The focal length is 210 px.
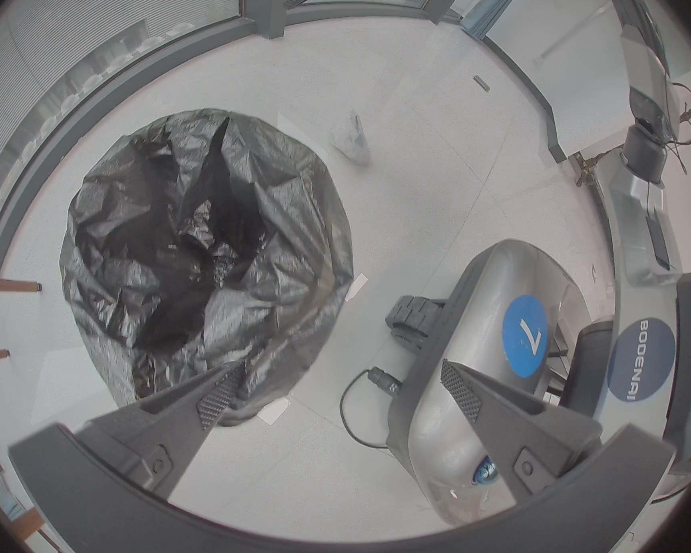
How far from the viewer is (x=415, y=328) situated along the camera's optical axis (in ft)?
1.025

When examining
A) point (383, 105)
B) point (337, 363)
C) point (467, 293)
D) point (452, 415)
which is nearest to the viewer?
point (452, 415)

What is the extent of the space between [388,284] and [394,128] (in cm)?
42.9

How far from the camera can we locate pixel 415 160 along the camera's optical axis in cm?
49.0

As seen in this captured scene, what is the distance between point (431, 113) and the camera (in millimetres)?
547

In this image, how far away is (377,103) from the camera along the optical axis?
0.482 m

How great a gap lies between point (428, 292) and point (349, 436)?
35.6 cm

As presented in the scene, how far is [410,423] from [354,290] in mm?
258

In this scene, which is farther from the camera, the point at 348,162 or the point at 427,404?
the point at 348,162

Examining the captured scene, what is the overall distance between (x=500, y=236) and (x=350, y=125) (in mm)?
561

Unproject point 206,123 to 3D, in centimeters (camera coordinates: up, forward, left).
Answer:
(13.3, 13.2, 12.1)

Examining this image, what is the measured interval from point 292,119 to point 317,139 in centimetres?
8.2

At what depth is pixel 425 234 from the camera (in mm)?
472

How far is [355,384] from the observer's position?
1.262ft

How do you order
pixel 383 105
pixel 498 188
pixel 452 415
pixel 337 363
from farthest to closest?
pixel 498 188, pixel 383 105, pixel 337 363, pixel 452 415

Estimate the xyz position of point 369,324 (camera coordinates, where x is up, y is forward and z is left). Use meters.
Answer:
(-0.094, 0.407, -0.048)

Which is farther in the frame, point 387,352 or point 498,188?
point 498,188

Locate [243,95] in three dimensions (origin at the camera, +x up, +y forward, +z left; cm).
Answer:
(44.2, 36.8, 24.7)

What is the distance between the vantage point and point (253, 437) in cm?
31.5

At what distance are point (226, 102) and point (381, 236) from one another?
0.496 metres

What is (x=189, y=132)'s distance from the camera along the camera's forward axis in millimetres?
130

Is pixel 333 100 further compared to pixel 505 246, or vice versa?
pixel 333 100

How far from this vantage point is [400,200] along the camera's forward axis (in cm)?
45.9
